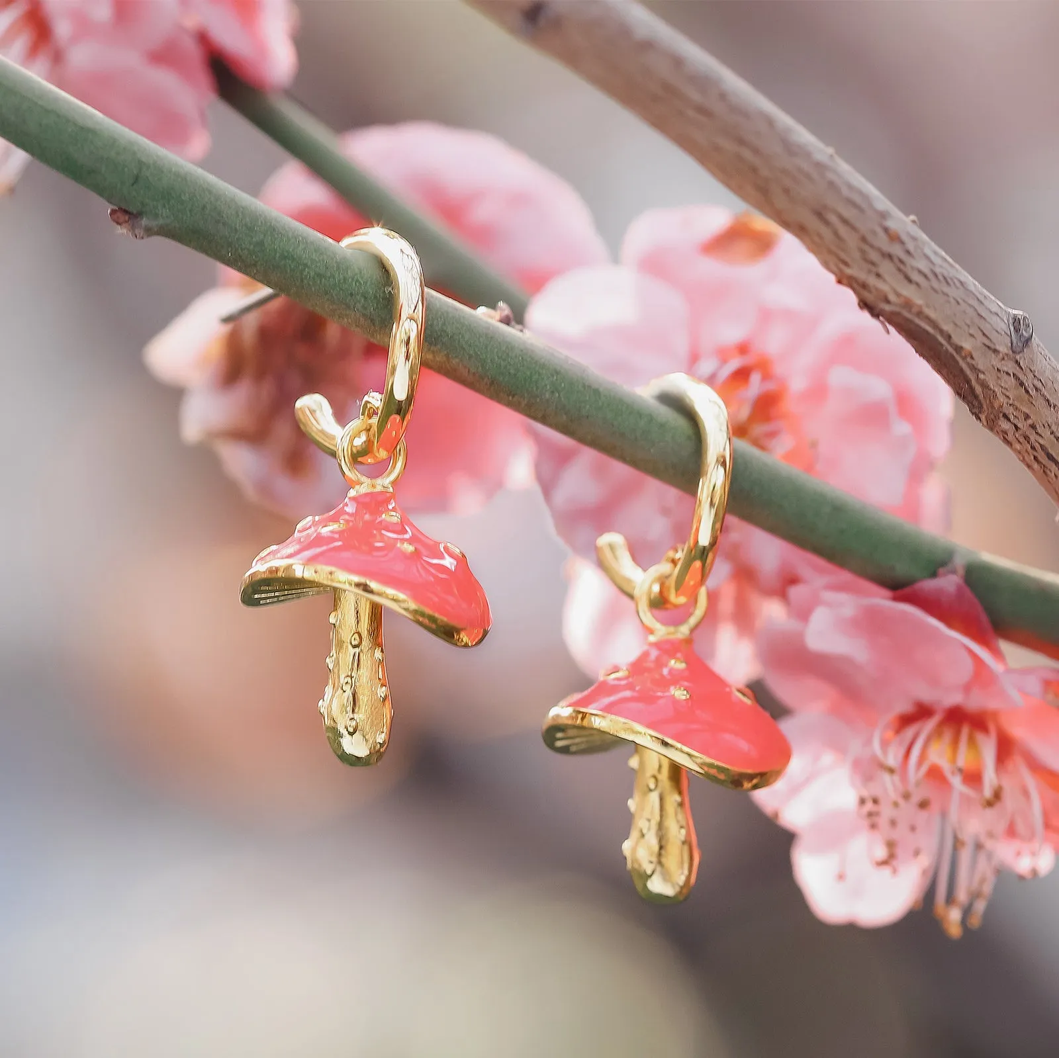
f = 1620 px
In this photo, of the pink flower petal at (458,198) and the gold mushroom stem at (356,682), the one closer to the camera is the gold mushroom stem.
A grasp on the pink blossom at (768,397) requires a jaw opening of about 2.8 cm.
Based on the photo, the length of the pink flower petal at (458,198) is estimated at 2.4 cm.
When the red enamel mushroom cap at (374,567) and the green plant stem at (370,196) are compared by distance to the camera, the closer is the red enamel mushroom cap.
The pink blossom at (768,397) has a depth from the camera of 10.9 cm.
